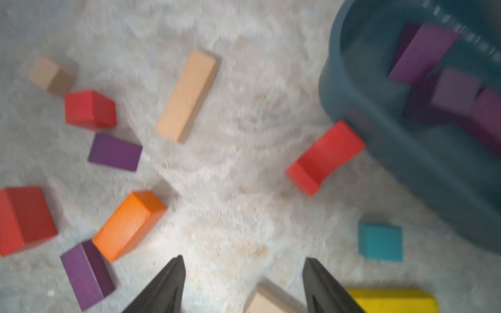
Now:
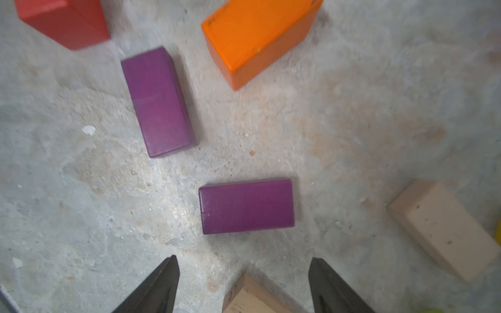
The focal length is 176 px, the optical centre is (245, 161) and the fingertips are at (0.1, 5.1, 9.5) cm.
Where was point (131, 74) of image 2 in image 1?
[67, 262]
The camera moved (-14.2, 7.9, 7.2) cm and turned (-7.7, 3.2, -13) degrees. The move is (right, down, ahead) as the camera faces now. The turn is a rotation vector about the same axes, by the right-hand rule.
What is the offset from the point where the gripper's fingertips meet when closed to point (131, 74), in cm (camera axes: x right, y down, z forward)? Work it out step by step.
Same point in image 1: (67, 262)
Lens distortion: small, but non-square pixels can throw off triangulation
Estimated depth ≈ 10.8 cm
Right of the camera ≈ -7.0 cm
Down from the camera ≈ -5.0 cm
From the fingertips = (right, down, depth) - fingertips = (-7.0, -5.0, 10.8) - (0.1, 5.1, 9.5) = (-7.1, -10.1, 1.3) cm
If I closed now, would that point be between the fingertips? no
